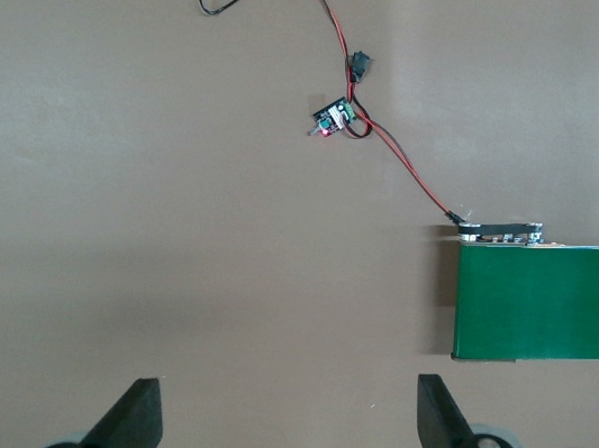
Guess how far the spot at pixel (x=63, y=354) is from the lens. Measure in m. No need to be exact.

0.63

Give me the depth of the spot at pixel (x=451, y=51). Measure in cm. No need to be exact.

58

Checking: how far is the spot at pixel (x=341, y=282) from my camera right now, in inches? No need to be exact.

24

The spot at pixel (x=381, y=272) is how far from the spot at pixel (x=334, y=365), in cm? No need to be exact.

15

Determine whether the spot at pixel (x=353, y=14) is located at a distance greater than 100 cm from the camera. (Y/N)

N

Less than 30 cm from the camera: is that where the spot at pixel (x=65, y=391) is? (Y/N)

N

